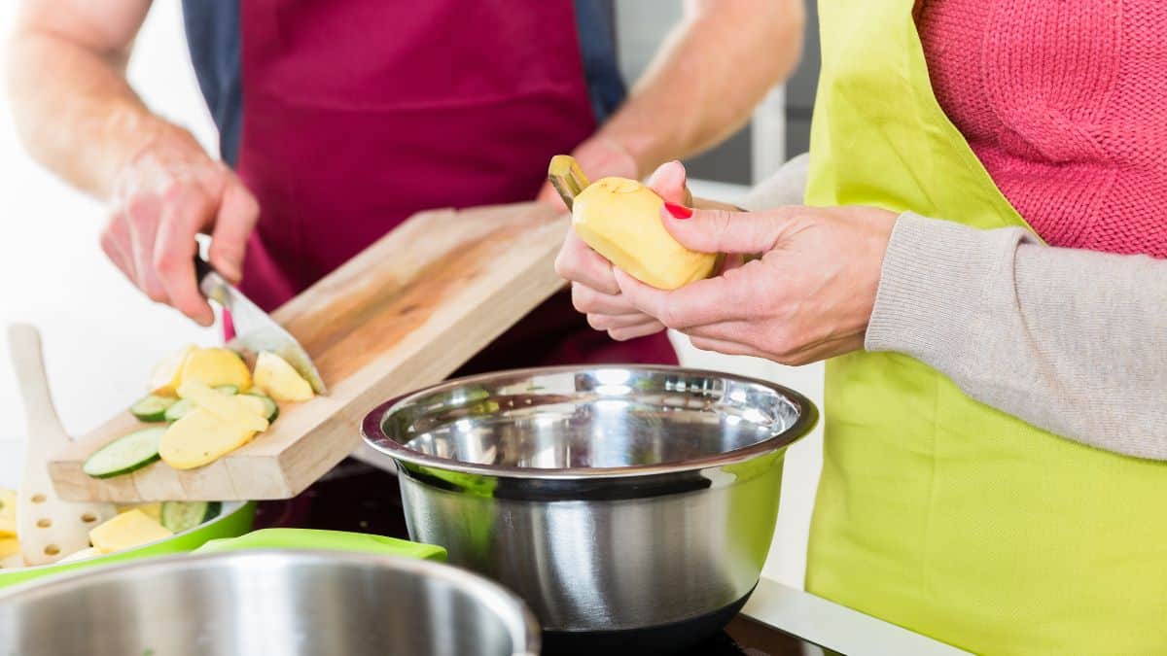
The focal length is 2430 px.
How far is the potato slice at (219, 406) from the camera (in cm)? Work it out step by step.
Edge pixels: (180, 389), (267, 419)
Physical size across the line of sight ≈ 5.6 cm
Size in the image = √((267 − 180)² + (419 − 389)²) = 92 px
Depth = focal length × physical size ÷ size in the image = 2430 × 5.6 ÷ 92 = 147.9 cm
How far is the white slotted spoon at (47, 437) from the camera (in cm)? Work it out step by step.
Edge pixels: (33, 326), (45, 564)
Physical size across the line of sight ≈ 14.8 cm
Size in the image = √((45 − 33)² + (564 − 326)²) = 238 px
Depth = focal length × physical size ÷ size in the image = 2430 × 14.8 ÷ 238 = 151.1 cm
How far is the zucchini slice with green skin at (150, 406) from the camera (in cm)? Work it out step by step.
Edge pixels: (128, 408), (179, 400)
Physical size across the line of sight ≈ 3.2 cm
Size in the image = √((179 − 128)² + (408 − 400)²) = 52 px
Depth = focal length × physical size ÷ size in the image = 2430 × 3.2 ÷ 52 = 149.5 cm
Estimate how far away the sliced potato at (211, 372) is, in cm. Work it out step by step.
Edge pixels: (179, 375), (251, 372)
Physical size across the line of sight ≈ 4.6 cm
Size in the image = √((251 − 179)² + (375 − 372)²) = 72 px
Depth = focal length × physical size ÷ size in the image = 2430 × 4.6 ÷ 72 = 155.2 cm
